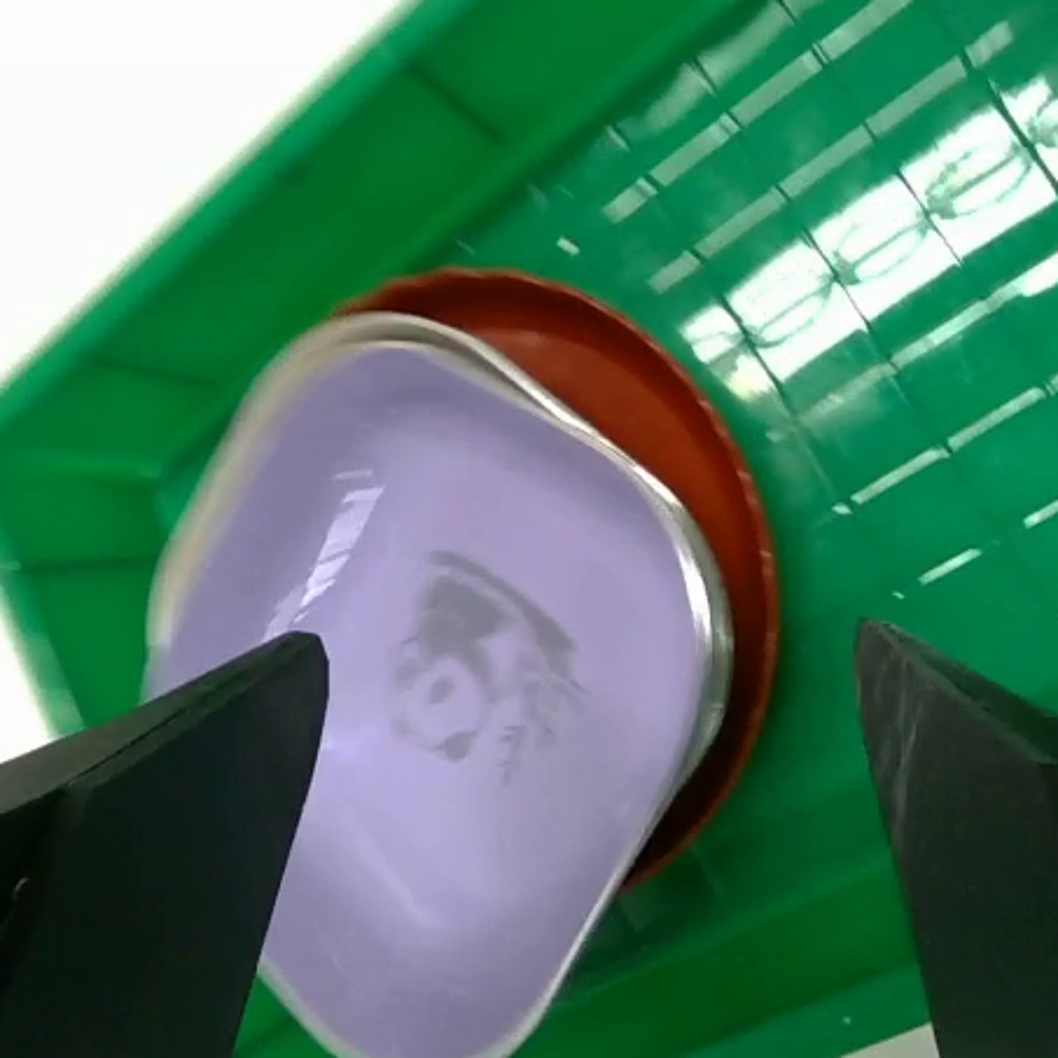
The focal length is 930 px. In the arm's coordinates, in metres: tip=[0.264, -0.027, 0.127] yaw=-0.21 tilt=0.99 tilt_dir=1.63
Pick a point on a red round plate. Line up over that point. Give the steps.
Red round plate: at (573, 344)
Going straight down, the gripper lands at: (688, 632)
Error right in the image ≈ -0.043 m
Error up in the image ≈ 0.076 m
Image right, in the arm's axes = (cos(yaw), sin(yaw)) = (cos(-0.21), sin(-0.21)) = (0.978, -0.208)
Image up, in the arm's axes = (-sin(yaw), cos(yaw)) = (0.208, 0.978)
Move = error right × image right + error up × image up = -0.043 × (0.978, -0.208) + 0.076 × (0.208, 0.978) = (-0.026, 0.083) m
Target = tip + move = (0.264, -0.027) + (-0.026, 0.083) = (0.238, 0.056) m
Distance to move = √((-0.026)² + 0.083²) = 0.087 m
Lined up before moving (within 0.02 m)? 0.087 ≥ 0.02, so no
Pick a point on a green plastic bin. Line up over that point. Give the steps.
Green plastic bin: at (993, 239)
Going straight down, the gripper lands at: (688, 632)
Error right in the image ≈ 0.063 m
Error up in the image ≈ 0.093 m
Image right, in the arm's axes = (cos(yaw), sin(yaw)) = (cos(-0.21), sin(-0.21)) = (0.978, -0.208)
Image up, in the arm's axes = (-sin(yaw), cos(yaw)) = (0.208, 0.978)
Move = error right × image right + error up × image up = 0.063 × (0.978, -0.208) + 0.093 × (0.208, 0.978) = (0.081, 0.078) m
Target = tip + move = (0.264, -0.027) + (0.081, 0.078) = (0.345, 0.051) m
Distance to move = √(0.081² + 0.078²) = 0.112 m
Lined up before moving (within 0.02 m)? 0.112 ≥ 0.02, so no
